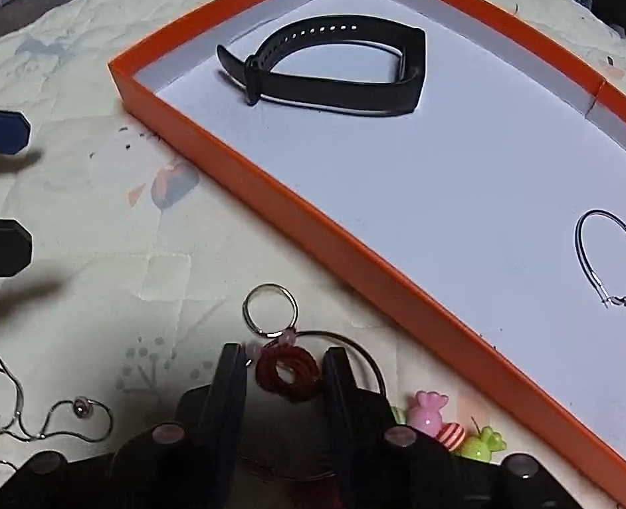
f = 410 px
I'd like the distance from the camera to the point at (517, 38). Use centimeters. 19.6 cm
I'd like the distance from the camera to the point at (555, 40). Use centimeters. 23.9 cm
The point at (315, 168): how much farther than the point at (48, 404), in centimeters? 5.3 cm
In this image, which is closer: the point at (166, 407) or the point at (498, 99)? the point at (166, 407)
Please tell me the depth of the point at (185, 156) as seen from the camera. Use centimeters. 15.9 cm
